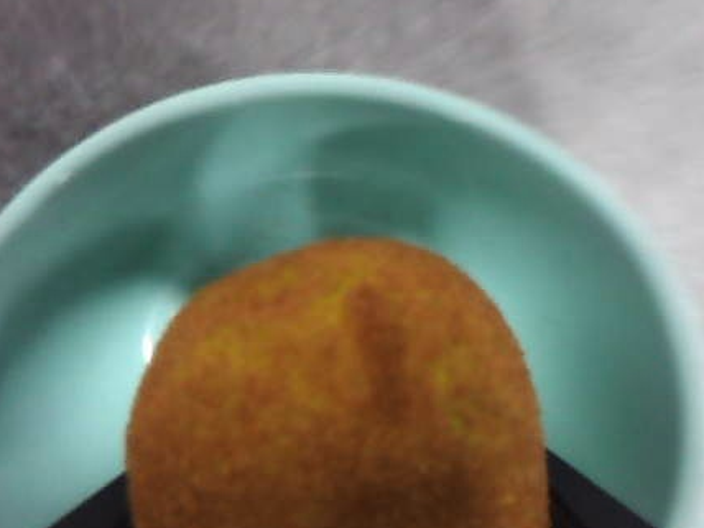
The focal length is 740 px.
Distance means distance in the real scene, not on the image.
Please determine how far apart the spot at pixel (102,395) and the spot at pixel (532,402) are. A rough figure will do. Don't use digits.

nine centimetres

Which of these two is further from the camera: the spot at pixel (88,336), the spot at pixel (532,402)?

the spot at pixel (88,336)

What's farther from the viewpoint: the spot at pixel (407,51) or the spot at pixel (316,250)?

the spot at pixel (407,51)

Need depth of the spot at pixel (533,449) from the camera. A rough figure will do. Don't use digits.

nine centimetres

